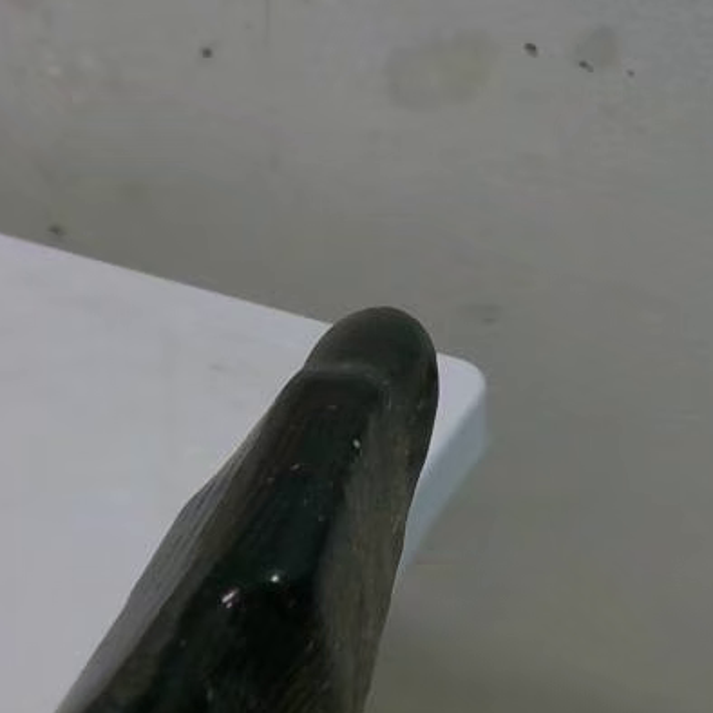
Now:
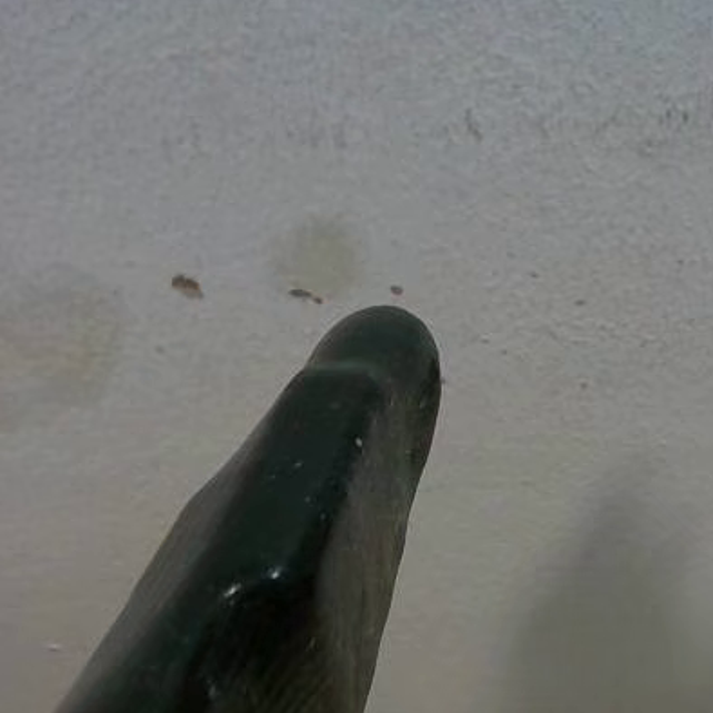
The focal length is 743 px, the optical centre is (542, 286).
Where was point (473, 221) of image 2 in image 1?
[682, 45]
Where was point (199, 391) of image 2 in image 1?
[520, 111]
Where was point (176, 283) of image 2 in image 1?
[531, 48]
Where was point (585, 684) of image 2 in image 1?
[664, 358]
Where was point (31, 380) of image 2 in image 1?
[443, 87]
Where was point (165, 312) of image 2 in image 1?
[520, 63]
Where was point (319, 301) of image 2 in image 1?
[595, 72]
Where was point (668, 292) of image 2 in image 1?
out of view
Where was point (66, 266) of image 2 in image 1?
[483, 29]
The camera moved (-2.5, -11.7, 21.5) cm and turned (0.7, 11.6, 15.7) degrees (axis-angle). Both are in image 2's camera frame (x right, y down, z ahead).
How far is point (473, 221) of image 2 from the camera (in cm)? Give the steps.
Match in image 1: (682, 45)
Lens distortion: small
With the camera's turn undone = (682, 45) rotated by (-0.7, -11.6, -15.7) degrees = (464, 49)
Shift in y = 49 - 221 = -172 px
Pixels from centre = 49 - 286 = -237 px
Depth = (focal length * move down - pixels from centre * move ahead) / shift = (743 * (-11.7) - (-237) * 21.5) / (-172) = (-8693.1 - (-5095.5)) / (-172) = -3597.6 / (-172) = 20.9 cm
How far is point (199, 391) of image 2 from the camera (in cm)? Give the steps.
Match in image 1: (520, 111)
Lens distortion: small
With the camera's turn undone = (520, 111) rotated by (-0.7, -11.6, -15.7) degrees = (321, 149)
Shift in y = 149 - 391 = -242 px
Pixels from centre = 149 - 286 = -137 px
Depth = (focal length * move down - pixels from centre * move ahead) / shift = (743 * (-11.7) - (-137) * 21.5) / (-242) = (-8693.1 - (-2945.5)) / (-242) = -5747.6 / (-242) = 23.8 cm
